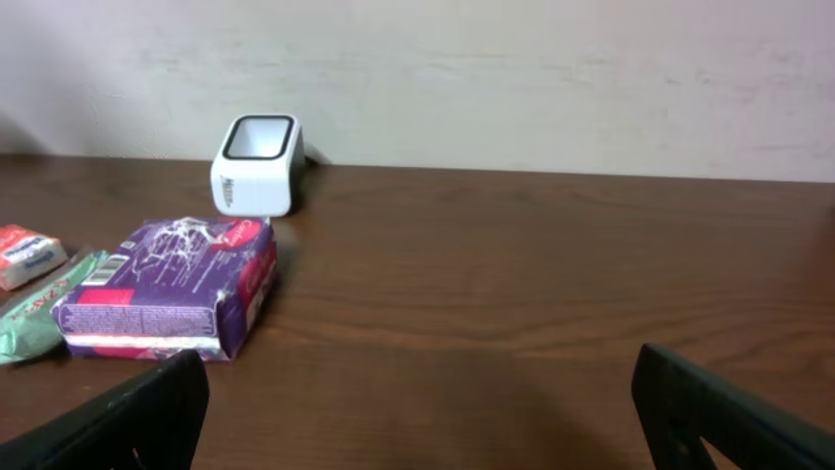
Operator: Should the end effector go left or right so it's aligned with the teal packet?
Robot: left
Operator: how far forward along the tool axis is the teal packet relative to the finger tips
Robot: 155 millimeters
